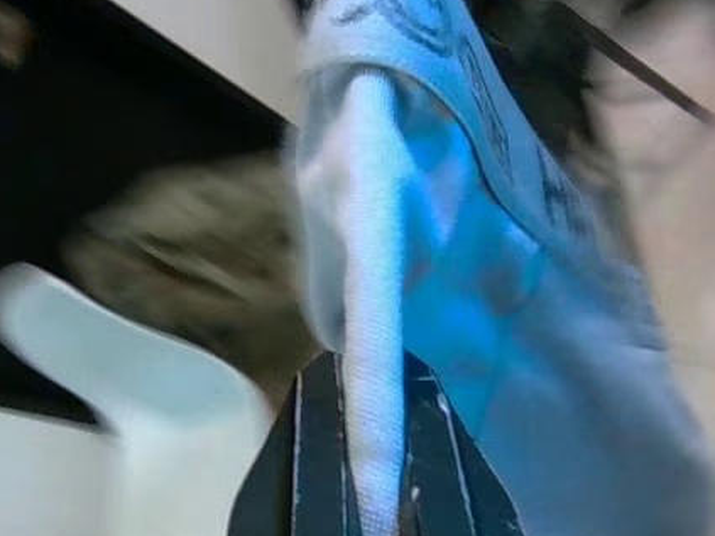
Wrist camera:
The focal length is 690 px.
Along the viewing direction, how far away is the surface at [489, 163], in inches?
5.6 inches
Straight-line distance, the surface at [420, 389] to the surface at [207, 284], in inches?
43.1 inches
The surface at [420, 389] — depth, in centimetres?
8.7 centimetres
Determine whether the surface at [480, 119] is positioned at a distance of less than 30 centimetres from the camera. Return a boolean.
true
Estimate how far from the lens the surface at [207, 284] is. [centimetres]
115.0 centimetres
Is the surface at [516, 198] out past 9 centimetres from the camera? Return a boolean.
true
